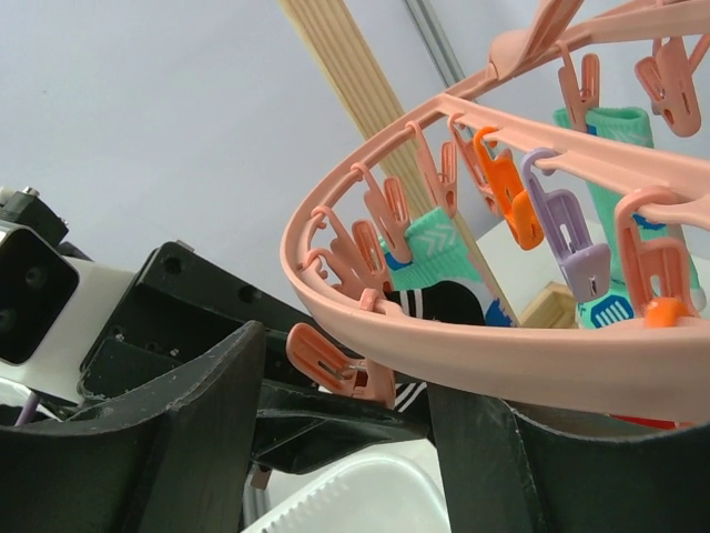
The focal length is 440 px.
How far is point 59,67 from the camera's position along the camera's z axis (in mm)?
631

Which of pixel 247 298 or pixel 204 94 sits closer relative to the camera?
pixel 247 298

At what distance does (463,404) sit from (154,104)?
742mm

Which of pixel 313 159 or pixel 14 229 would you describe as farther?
pixel 313 159

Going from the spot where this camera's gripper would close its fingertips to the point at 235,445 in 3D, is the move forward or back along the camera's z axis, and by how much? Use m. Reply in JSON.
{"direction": "back", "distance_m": 0.041}

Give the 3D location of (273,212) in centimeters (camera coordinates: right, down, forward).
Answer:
(-15.2, -10.7, 81.2)

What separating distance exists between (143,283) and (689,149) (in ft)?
1.90

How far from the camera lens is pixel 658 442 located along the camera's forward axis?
0.135 feet

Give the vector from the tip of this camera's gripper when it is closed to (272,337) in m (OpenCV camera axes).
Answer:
(-0.029, 0.007, 0.026)

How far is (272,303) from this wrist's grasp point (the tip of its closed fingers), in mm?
47

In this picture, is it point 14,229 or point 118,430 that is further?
point 14,229

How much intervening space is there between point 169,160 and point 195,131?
66 mm

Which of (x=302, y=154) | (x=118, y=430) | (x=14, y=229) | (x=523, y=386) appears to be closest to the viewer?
(x=118, y=430)

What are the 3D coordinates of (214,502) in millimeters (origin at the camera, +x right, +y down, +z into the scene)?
(-30, 49, 92)

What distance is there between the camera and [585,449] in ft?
0.16

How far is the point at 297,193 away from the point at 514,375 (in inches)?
29.76

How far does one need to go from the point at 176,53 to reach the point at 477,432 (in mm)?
753

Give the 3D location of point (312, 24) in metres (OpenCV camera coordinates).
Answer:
(-0.036, -0.205, 0.361)

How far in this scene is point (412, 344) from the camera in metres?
0.09

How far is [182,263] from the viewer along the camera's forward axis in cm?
18.0

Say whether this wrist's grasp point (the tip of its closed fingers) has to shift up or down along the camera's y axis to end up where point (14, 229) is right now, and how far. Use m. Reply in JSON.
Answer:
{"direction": "up", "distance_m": 0.034}

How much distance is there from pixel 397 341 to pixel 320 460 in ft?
0.39

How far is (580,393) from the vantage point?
0.09m

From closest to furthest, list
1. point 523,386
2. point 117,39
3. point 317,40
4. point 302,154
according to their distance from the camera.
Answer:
point 523,386 → point 317,40 → point 117,39 → point 302,154

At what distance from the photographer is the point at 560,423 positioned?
0.07m

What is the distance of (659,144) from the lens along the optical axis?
51.5 centimetres

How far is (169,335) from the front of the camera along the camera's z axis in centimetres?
17.5
